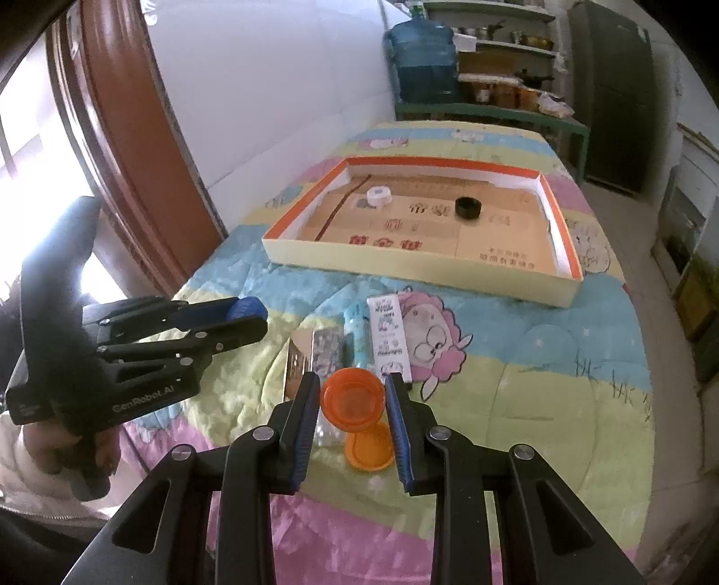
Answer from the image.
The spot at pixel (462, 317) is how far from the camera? 199 millimeters
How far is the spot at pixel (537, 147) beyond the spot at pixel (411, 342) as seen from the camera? 253 millimeters
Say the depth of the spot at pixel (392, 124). 678 millimeters
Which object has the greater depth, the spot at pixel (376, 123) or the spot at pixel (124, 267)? the spot at pixel (376, 123)
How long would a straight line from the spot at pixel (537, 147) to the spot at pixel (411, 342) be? 593 millimeters
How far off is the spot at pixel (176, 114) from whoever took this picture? 226 millimeters
